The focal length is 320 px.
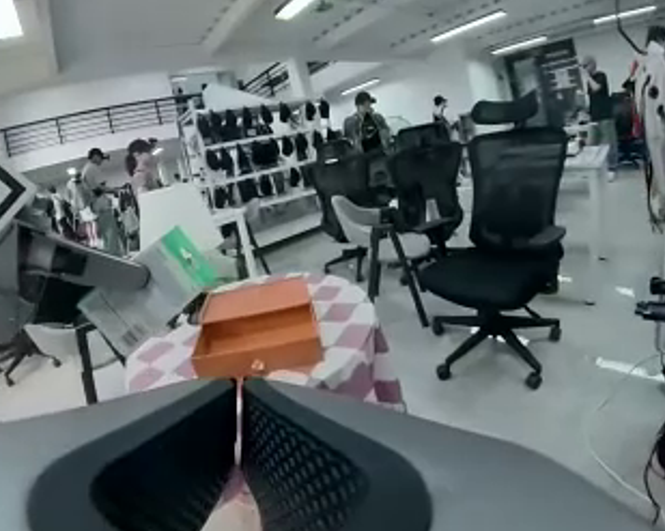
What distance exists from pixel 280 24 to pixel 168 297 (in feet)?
14.750

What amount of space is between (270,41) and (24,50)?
3200mm

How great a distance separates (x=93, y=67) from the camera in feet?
8.450

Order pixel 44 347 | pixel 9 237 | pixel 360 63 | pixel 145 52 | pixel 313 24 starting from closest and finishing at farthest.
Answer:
pixel 9 237, pixel 44 347, pixel 145 52, pixel 313 24, pixel 360 63

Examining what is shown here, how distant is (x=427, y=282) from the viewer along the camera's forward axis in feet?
4.916

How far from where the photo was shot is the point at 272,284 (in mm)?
778

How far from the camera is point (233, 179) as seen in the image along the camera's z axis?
3.403 metres

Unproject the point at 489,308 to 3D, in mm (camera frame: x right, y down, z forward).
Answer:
(610, 172, 1273)

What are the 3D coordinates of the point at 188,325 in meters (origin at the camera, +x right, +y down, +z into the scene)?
(-0.367, 0.166, 0.791)

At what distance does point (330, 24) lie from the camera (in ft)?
12.901

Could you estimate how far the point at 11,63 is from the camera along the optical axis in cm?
189.8

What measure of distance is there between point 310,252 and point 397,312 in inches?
65.49

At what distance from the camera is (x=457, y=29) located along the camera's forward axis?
4.268 metres

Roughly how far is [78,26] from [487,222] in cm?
372.6

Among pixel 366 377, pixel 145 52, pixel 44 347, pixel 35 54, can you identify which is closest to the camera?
pixel 366 377

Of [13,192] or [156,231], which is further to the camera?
[156,231]

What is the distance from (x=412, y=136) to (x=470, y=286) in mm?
1154

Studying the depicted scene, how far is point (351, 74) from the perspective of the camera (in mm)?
4945

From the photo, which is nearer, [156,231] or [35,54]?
[156,231]

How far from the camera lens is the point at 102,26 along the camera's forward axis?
2129 mm

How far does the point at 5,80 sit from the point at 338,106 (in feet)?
15.722

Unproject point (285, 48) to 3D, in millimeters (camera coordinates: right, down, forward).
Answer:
(-554, -3144, 4084)

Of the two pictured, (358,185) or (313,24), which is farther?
(313,24)
